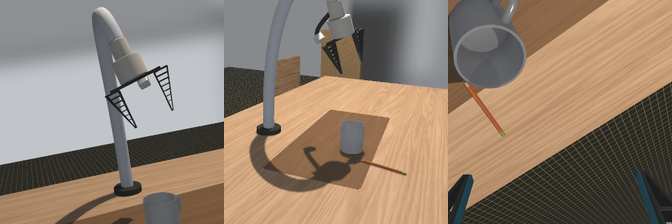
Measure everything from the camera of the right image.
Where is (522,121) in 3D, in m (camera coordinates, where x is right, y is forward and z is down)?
(-0.072, 0.479, 0.018)

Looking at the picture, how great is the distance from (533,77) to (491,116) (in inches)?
3.94

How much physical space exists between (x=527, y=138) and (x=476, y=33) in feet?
0.799

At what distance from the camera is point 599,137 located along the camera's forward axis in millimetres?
1920

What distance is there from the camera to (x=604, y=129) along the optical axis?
187.3cm

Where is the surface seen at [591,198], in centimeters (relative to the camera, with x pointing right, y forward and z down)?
(32.3, 257.6, 88.4)

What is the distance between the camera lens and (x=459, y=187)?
129mm

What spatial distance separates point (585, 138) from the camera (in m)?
1.864

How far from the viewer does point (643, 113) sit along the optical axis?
192.5cm

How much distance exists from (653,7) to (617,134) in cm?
163.1

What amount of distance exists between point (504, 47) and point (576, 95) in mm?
186

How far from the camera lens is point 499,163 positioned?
0.535 metres

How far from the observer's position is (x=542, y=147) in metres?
0.551

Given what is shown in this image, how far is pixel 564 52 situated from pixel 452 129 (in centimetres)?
23.1

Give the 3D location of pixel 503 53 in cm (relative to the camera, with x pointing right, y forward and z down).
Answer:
(-7.6, 34.1, -8.0)

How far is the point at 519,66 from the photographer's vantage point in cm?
30.0

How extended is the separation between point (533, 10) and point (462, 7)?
96 millimetres

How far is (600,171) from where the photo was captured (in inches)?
89.62
